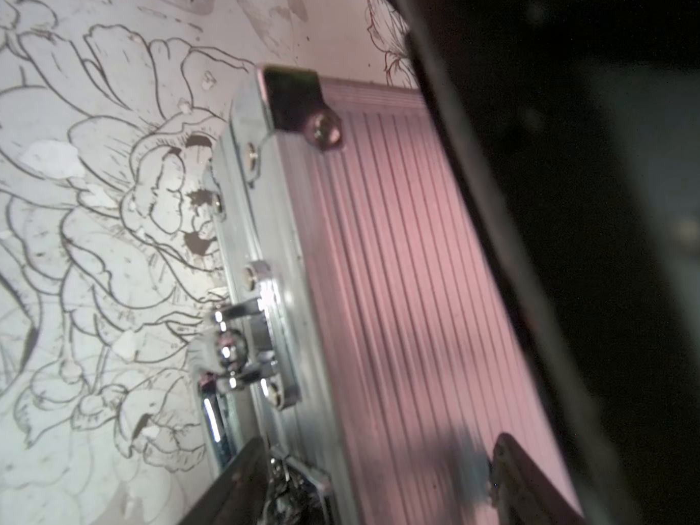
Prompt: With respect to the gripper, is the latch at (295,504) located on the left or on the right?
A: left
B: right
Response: A

